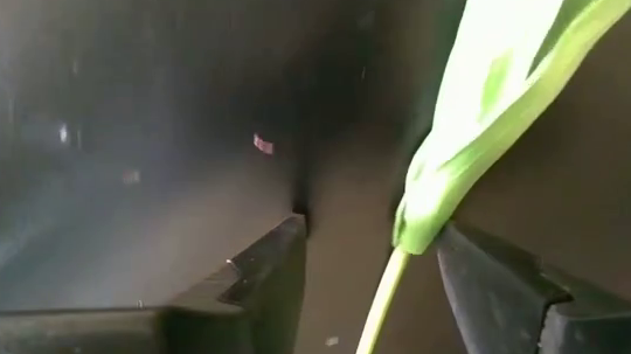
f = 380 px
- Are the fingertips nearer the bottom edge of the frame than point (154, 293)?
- no
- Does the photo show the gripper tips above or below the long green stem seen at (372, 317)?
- above
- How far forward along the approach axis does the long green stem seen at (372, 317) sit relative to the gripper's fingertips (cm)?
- 0.6 cm
